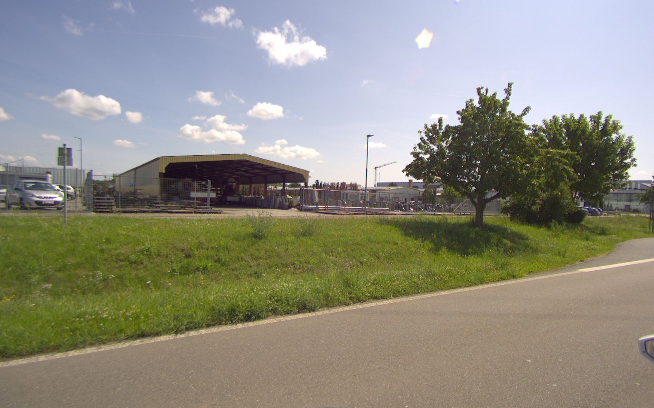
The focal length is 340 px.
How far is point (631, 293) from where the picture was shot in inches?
234

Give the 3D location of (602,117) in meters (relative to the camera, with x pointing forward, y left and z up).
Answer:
(21.04, -17.12, 5.36)

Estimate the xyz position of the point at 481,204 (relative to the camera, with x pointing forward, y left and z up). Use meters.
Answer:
(14.65, -6.63, 0.07)

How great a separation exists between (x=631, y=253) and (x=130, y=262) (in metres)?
15.0

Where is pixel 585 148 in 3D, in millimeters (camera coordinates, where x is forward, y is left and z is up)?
(20986, -16003, 3505)

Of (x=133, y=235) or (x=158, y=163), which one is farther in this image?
(x=158, y=163)

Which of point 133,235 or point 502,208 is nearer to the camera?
point 133,235

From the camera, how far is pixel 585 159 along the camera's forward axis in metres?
21.1

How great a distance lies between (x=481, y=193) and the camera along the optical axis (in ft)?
45.2

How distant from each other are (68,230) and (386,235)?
26.9 feet

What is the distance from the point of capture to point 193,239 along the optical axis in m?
7.61

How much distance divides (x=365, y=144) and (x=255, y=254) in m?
21.6

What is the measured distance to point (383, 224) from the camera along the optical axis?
12197 mm

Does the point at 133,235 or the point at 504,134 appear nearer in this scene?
the point at 133,235

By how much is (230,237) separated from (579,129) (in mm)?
22940

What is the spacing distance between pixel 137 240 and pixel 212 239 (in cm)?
155

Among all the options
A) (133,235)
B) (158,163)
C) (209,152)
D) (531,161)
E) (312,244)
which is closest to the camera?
(133,235)

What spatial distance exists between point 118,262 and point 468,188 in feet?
44.4

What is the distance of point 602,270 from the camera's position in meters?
8.01

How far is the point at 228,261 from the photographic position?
7.45 m

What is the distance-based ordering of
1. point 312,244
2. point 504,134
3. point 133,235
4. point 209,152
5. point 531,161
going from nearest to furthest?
point 133,235, point 312,244, point 531,161, point 504,134, point 209,152

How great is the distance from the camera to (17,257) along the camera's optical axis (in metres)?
6.02

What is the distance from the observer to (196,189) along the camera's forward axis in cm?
3052
